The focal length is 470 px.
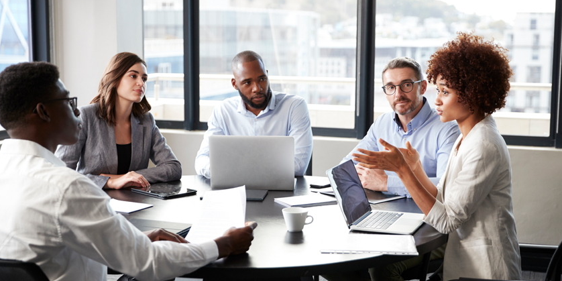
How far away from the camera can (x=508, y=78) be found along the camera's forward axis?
1.65m

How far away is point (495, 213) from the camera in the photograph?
1554 mm

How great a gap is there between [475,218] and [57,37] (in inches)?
143

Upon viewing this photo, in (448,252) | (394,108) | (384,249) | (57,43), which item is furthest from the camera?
(57,43)

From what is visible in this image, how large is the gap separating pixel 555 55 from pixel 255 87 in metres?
2.20

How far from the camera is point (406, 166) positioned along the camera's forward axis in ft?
5.17

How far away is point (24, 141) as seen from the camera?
1134mm

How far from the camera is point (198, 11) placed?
4.10m

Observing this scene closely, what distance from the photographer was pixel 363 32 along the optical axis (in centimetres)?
368

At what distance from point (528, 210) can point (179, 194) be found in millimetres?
2500

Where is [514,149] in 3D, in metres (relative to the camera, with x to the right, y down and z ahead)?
(1.63, 0.06, 3.28)

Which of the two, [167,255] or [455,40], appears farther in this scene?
[455,40]

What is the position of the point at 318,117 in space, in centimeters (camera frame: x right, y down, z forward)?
(31, -20, 396)

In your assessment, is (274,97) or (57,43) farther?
(57,43)

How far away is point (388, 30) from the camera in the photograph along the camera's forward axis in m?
3.70

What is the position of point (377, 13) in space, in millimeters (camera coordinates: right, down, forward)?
(759, -999, 3697)

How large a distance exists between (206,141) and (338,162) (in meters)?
1.37

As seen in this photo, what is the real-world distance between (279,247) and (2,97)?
820 mm

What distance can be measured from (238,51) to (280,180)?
2.29 meters

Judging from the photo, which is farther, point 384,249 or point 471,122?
point 471,122

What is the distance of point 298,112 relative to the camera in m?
2.79

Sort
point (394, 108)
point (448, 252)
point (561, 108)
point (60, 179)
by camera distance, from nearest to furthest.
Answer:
point (60, 179)
point (448, 252)
point (394, 108)
point (561, 108)

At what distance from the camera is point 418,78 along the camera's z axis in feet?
8.23
